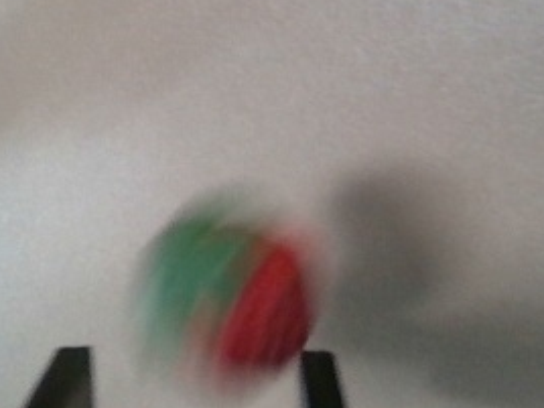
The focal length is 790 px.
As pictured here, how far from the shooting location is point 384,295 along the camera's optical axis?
0.180 metres

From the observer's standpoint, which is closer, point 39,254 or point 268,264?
point 268,264

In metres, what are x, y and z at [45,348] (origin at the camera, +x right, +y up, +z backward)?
(-0.077, -0.048, -0.270)

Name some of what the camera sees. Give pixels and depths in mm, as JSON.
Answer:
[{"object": "red strawberry", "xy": [234, 321], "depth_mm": 157}]

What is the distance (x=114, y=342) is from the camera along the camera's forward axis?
9.65 inches

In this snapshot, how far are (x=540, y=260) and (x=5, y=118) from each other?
165mm

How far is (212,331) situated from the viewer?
15.8cm

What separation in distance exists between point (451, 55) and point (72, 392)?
95 mm

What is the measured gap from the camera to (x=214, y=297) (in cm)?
15.8

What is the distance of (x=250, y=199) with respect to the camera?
0.193 meters

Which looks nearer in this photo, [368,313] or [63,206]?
[368,313]

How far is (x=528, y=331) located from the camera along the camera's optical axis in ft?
0.531

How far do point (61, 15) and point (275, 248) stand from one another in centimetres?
9.6

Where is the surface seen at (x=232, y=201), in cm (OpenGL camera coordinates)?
(-1.0, 0.1, -19.7)

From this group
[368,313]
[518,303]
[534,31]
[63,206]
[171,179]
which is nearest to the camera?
[534,31]

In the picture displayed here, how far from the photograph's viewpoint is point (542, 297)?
6.19 inches

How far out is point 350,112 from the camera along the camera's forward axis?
0.168 meters

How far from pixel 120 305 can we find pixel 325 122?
0.099 m
